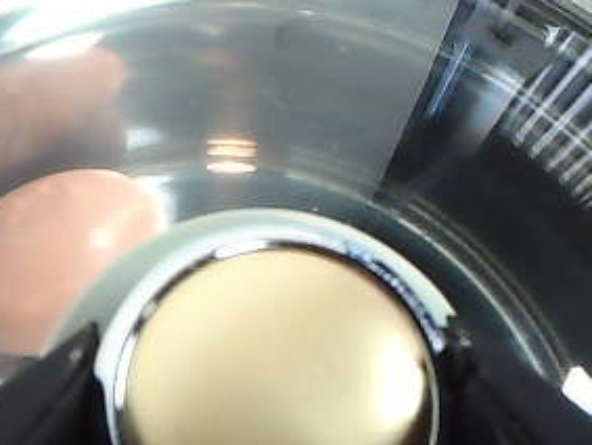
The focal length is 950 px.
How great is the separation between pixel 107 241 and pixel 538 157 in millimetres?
107

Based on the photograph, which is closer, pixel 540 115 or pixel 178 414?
pixel 178 414

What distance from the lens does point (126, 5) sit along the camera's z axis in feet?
0.707

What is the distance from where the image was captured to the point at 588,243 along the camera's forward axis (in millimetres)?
225

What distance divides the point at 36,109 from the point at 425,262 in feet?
0.350

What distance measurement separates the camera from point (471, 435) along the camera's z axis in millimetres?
120

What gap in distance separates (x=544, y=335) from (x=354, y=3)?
98 millimetres

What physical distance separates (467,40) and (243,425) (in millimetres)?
133

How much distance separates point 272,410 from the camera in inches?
4.47

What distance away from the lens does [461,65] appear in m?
0.222

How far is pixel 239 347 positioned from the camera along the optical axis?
0.116 meters

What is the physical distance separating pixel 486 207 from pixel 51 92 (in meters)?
0.109

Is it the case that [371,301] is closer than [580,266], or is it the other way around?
[371,301]

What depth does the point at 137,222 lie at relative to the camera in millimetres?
240

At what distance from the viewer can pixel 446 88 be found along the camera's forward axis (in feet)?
0.738

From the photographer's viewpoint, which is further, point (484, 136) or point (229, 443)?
point (484, 136)

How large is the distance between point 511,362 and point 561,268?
0.400ft

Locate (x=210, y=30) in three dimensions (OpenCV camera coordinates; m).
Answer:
(-0.020, -0.045, 0.221)

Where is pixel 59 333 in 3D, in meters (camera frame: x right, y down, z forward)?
(-0.036, 0.017, 0.143)

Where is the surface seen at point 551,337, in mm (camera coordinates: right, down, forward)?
(64, 29, 245)

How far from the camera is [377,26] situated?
221 mm
